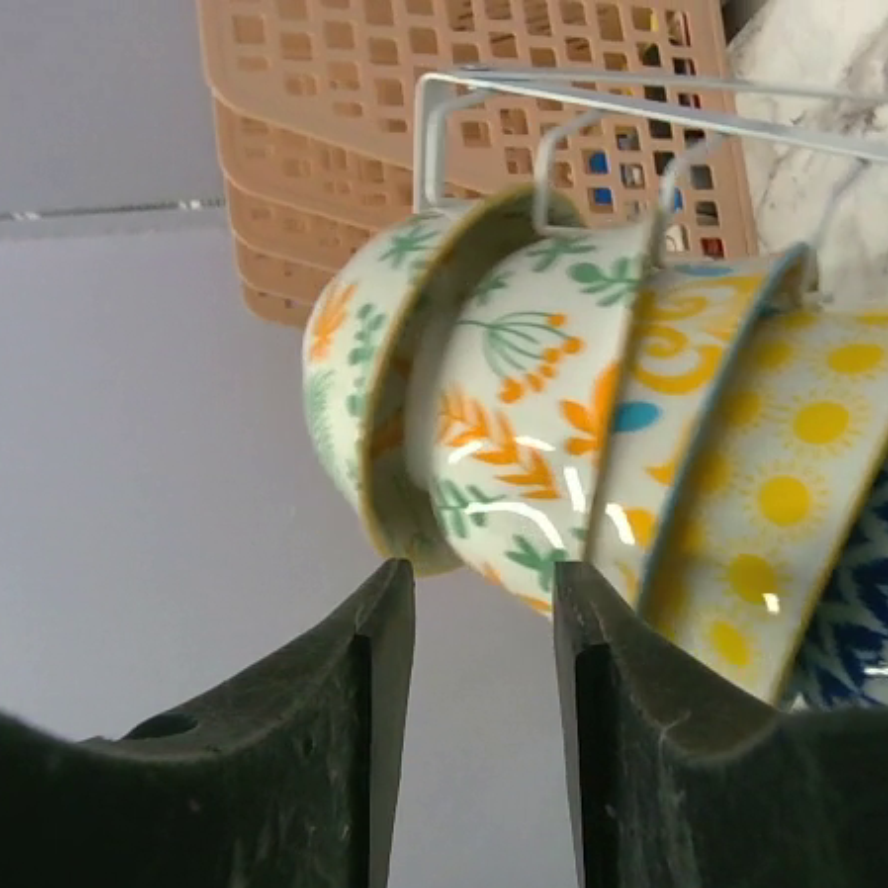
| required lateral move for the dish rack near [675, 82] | Right. |
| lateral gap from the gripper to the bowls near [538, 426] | Right: 1.1 cm. |
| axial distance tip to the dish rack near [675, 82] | 34.6 cm. |
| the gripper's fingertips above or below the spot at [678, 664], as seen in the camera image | Above. |
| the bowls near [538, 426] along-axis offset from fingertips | 3.6 cm. |
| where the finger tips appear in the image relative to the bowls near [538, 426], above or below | Below. |
